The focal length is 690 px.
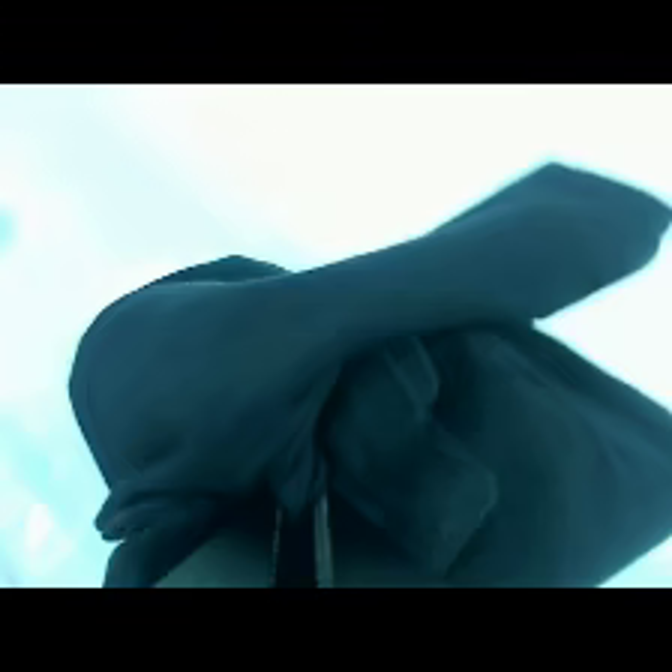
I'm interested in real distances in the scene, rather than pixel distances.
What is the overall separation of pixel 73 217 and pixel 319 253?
0.641ft

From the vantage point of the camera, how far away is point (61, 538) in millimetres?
475

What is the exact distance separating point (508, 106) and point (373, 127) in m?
0.085

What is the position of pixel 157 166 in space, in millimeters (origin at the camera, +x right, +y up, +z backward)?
(-98, 151, -500)

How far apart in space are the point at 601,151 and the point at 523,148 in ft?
0.144

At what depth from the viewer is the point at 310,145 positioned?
467 mm

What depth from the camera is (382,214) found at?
0.443 metres

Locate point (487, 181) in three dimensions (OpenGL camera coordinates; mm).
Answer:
(121, 119, -425)

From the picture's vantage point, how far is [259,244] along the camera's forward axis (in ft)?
1.528

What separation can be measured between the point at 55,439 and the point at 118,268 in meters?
0.130

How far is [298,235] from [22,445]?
0.249 metres

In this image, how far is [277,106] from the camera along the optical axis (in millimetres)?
479

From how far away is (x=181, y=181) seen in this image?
1.615ft

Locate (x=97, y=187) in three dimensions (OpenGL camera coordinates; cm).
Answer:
(-14.5, 13.9, -51.3)

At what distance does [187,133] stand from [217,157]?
0.032 metres

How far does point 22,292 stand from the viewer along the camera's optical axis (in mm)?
517

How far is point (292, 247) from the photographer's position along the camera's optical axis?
459 millimetres

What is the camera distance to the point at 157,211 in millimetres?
494
